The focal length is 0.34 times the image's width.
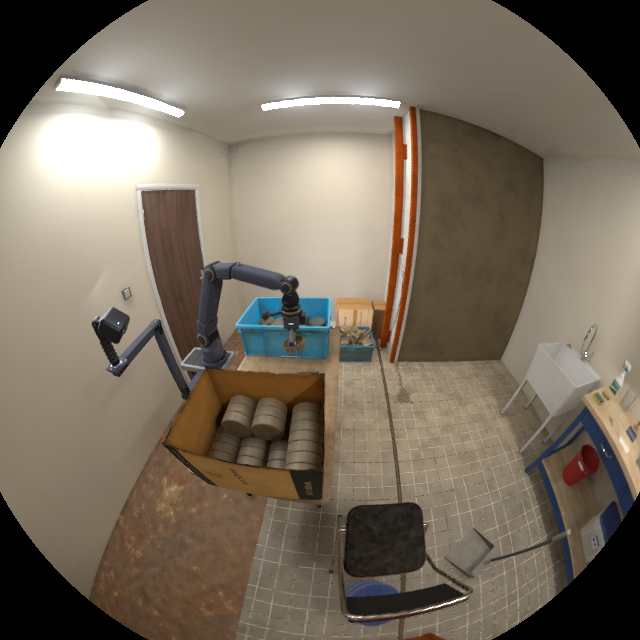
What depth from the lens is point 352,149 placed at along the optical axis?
2.118m

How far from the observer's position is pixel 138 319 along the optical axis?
1311 millimetres

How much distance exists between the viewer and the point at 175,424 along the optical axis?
520mm

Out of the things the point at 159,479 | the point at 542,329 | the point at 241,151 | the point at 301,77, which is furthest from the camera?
the point at 241,151

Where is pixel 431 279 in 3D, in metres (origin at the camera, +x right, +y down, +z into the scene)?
(1.093, -0.397, 1.932)

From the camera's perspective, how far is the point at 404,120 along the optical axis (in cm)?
141.1

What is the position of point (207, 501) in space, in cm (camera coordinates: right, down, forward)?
(-80.0, 129.1, 102.9)

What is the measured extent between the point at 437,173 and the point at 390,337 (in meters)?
1.891

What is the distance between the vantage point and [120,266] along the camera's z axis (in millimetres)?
1079

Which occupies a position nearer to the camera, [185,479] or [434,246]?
[185,479]

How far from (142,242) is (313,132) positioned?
2322mm

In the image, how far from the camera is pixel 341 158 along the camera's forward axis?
2.194m

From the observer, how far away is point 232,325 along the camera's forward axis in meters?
3.024

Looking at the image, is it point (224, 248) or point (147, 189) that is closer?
point (147, 189)

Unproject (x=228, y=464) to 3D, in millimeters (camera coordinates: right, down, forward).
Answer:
(-236, 373, 445)

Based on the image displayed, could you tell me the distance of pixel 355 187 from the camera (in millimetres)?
2366

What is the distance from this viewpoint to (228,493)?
112.1cm

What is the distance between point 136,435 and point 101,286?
1.178m

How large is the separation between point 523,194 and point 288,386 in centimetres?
279.6

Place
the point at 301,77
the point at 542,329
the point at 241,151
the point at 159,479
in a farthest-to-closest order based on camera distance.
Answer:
1. the point at 241,151
2. the point at 542,329
3. the point at 159,479
4. the point at 301,77

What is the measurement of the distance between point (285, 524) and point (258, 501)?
253mm

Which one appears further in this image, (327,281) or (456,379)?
(327,281)

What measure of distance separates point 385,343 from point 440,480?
5.484 feet
